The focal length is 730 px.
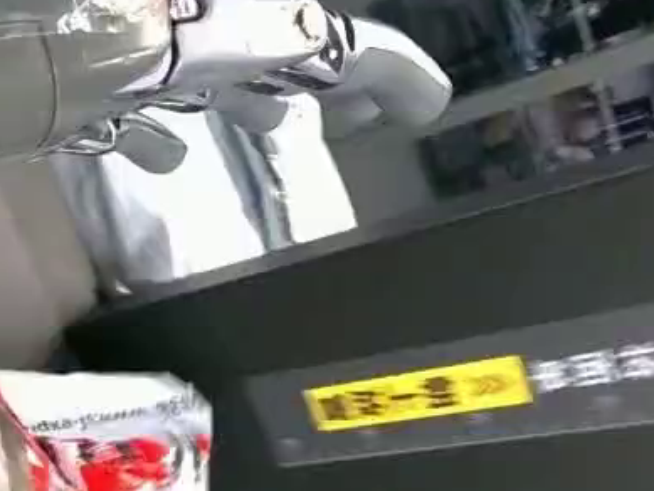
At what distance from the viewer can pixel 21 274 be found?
1.071ft

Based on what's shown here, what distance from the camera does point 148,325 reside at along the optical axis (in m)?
0.320

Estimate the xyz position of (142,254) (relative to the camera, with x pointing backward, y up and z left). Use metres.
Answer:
(-0.372, -0.005, 0.097)

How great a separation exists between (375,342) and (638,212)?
0.339 ft

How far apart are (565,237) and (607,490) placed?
0.326 feet

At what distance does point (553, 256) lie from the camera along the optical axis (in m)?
0.258

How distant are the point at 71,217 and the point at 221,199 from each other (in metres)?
0.097

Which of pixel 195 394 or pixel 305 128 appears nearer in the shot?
pixel 195 394

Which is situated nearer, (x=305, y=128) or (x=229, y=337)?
(x=229, y=337)

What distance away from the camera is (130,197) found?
376mm

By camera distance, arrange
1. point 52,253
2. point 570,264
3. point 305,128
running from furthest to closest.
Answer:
point 305,128
point 52,253
point 570,264

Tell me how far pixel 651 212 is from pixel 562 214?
27 millimetres

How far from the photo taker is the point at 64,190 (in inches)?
14.62

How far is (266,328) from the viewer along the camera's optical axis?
30.2cm

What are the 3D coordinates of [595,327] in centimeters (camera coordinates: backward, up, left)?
(-26.2, -2.9, -9.2)

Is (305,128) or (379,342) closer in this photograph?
(379,342)

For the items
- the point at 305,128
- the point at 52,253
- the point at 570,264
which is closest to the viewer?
the point at 570,264

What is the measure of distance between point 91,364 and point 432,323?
6.49 inches

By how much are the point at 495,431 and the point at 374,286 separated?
2.86 inches

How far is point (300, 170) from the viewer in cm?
50.9

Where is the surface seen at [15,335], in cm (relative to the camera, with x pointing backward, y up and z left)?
(-31.3, -4.1, 14.0)

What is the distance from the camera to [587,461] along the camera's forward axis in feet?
0.910

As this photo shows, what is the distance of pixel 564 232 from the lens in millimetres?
255
